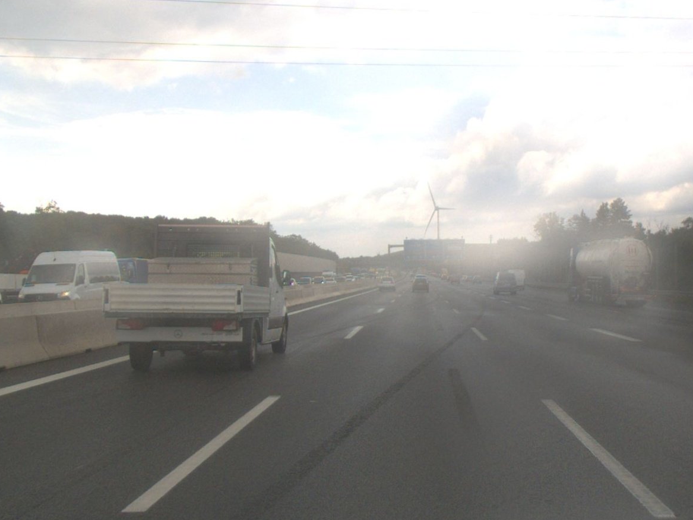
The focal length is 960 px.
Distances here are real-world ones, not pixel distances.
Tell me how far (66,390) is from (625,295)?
4276 centimetres

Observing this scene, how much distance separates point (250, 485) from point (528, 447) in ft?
8.92

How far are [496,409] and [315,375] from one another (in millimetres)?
4474

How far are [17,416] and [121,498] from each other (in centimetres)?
473

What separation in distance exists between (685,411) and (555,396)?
6.00ft

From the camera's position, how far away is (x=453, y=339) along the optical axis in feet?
79.1

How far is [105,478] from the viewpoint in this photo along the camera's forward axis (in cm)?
748

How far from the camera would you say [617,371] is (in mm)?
15693

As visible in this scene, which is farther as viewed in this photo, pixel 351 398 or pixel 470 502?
pixel 351 398

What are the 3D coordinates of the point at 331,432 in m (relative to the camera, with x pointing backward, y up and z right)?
(-9.51, -1.63, -0.15)

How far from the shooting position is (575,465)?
25.5 ft

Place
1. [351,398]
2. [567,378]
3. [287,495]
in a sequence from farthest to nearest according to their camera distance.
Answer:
[567,378], [351,398], [287,495]

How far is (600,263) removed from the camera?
55587 mm

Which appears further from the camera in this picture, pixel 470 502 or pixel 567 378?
pixel 567 378

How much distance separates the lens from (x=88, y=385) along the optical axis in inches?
542

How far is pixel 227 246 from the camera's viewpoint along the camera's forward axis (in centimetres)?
1565

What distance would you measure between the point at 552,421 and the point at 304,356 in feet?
29.1

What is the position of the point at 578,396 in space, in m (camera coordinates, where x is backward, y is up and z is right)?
(-12.08, -1.68, 2.97)

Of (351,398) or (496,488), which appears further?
(351,398)

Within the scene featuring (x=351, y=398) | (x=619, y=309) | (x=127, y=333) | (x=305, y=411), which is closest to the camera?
(x=305, y=411)

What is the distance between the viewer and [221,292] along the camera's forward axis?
12918mm

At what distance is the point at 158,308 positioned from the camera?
12907 millimetres

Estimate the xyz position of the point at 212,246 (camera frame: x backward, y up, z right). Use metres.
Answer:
(-15.60, 0.20, -2.11)
